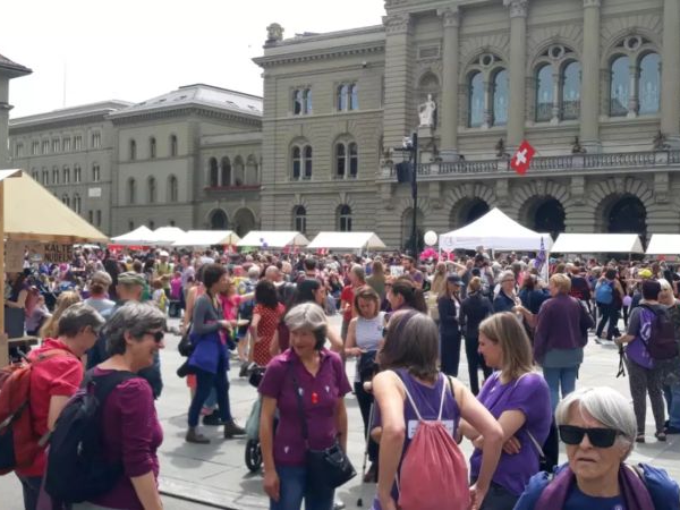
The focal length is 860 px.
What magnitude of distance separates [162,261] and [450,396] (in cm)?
2504

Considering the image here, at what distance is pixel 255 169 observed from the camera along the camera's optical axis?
6396 cm

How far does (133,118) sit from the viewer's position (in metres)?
71.1

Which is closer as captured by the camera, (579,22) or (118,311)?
(118,311)

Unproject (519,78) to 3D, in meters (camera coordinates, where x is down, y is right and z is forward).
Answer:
(-9.26, 9.44, 44.81)

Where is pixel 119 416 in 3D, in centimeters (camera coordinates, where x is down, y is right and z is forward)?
(69, -94, 370)

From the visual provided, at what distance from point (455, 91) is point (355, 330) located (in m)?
40.6

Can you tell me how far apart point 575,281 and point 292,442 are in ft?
49.4

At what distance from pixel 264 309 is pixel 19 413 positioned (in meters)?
5.46

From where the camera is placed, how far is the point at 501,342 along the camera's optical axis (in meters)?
4.71

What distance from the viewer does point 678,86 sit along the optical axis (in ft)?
131

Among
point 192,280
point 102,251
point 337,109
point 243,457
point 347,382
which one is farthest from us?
point 337,109

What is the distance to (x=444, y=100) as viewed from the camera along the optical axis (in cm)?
4743

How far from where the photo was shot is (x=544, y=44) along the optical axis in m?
44.5

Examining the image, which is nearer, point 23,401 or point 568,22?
point 23,401

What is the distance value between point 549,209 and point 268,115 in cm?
2165

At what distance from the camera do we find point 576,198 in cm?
4167

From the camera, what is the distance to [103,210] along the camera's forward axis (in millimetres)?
76167

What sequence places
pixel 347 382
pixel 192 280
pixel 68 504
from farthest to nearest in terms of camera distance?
pixel 192 280 > pixel 347 382 > pixel 68 504

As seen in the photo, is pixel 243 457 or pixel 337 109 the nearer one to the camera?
pixel 243 457

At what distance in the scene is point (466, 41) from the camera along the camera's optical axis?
47.0 m

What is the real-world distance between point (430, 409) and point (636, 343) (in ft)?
20.8

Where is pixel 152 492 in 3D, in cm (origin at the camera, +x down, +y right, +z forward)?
(102, -81, 372)
